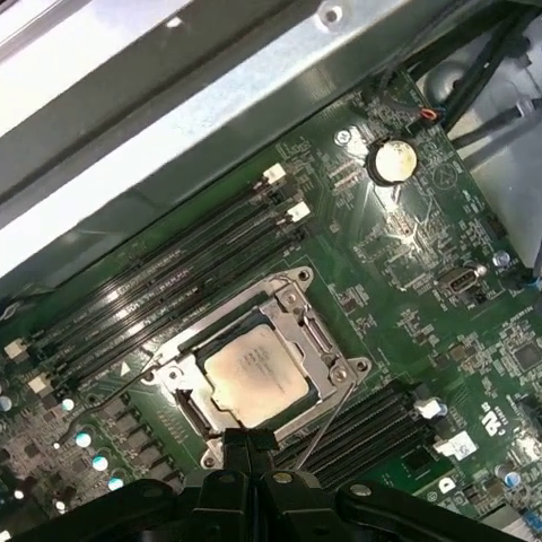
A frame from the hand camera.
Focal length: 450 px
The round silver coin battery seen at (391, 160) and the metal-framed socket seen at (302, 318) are nine centimetres apart.
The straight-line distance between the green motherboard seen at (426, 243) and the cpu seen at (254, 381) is eleven centimetres.
